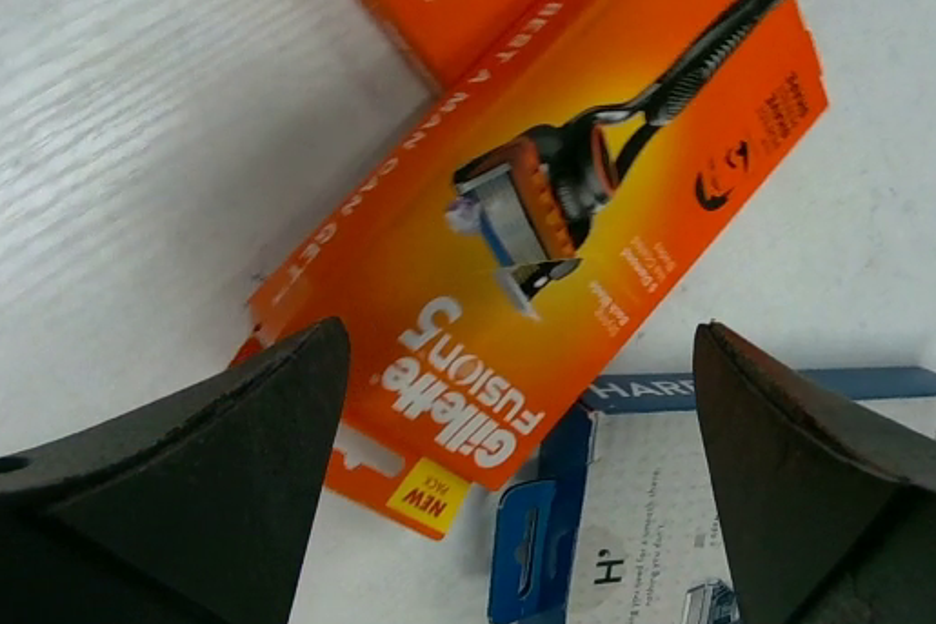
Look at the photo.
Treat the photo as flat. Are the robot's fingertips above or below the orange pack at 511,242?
below

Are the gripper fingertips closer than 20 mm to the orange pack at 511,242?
nope

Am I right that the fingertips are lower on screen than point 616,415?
nope

